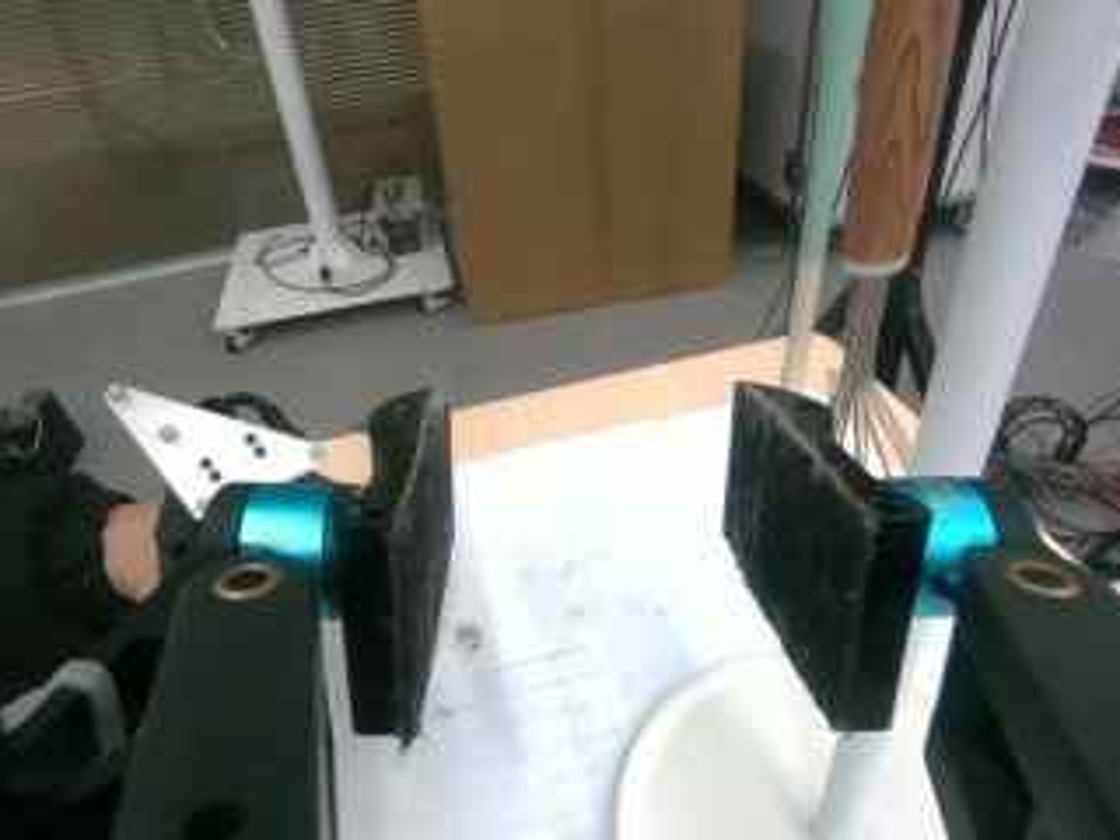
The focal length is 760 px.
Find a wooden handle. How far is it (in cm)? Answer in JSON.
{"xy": [873, 253], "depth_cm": 21.3}
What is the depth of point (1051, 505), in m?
1.348
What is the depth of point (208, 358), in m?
2.108
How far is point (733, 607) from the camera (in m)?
0.490
